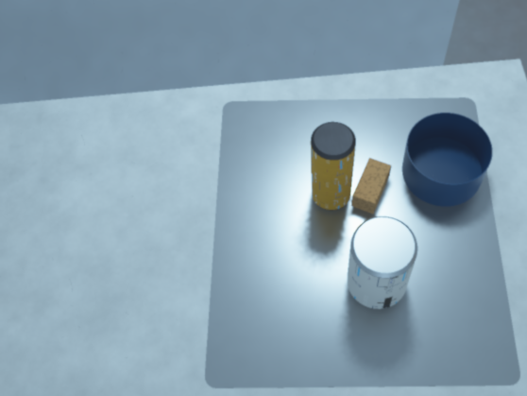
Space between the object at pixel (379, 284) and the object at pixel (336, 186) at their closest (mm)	71
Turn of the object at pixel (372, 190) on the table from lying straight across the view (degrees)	65
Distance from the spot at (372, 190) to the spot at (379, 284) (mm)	159
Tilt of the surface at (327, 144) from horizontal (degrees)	0
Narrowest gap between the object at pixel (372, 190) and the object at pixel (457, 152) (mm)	17
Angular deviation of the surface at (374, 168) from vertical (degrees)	90
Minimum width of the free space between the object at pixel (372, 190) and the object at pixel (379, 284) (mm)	55
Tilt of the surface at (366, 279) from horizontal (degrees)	90
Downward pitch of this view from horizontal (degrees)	62
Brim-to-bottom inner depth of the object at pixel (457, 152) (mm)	57
